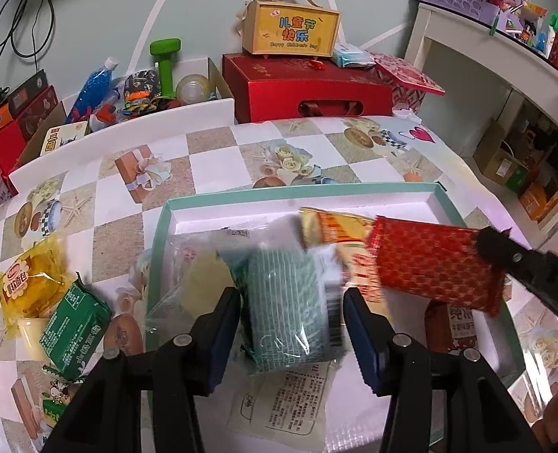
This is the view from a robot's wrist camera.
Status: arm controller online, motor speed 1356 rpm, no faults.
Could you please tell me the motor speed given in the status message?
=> 1356 rpm
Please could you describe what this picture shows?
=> Black gripper fingers reach over a pale bin with a green rim that holds several packets, on a table with a patterned cloth and more items around it.
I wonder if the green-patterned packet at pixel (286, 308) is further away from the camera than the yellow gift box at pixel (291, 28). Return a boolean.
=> false
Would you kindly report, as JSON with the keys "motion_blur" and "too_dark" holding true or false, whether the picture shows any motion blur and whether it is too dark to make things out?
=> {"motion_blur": true, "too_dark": false}
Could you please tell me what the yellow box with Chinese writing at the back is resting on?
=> A red box
